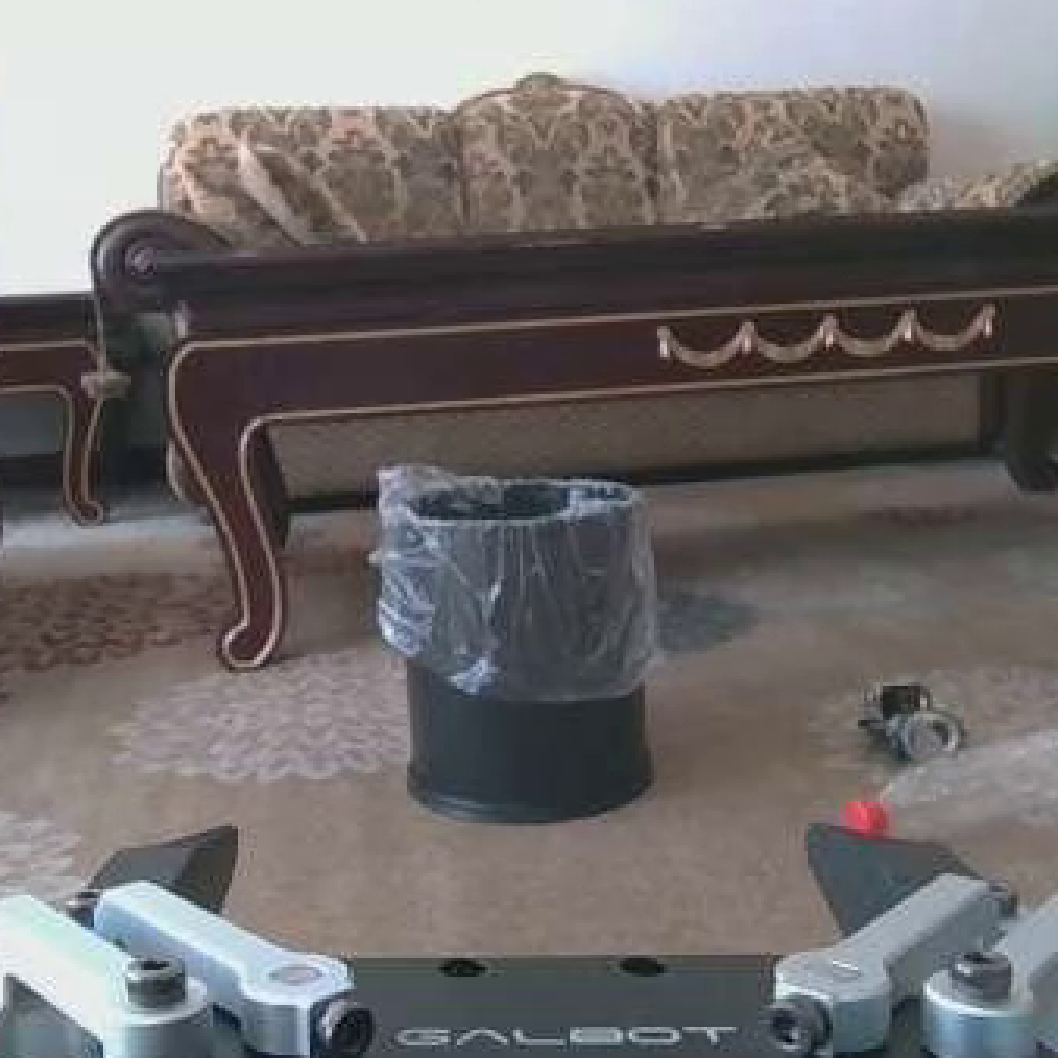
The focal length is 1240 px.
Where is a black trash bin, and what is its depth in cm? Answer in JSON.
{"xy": [514, 580], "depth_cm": 98.9}
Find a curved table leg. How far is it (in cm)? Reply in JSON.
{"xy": [1043, 395], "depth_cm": 235.4}
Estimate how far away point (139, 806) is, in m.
1.12
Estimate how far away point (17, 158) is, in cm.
329.1
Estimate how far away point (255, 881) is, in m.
0.96
